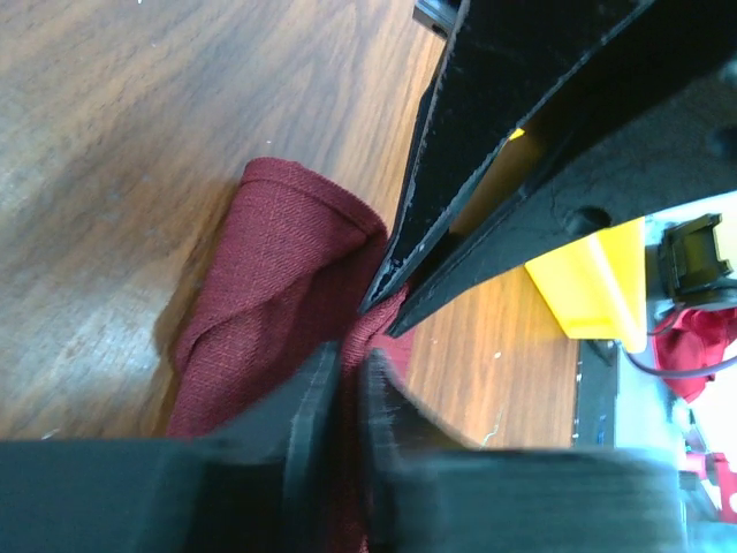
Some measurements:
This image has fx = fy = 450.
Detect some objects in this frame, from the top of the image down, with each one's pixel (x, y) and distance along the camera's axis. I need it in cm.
- red cloth: [297, 255]; 15.6 cm
- red cloth: [698, 339]; 73.8 cm

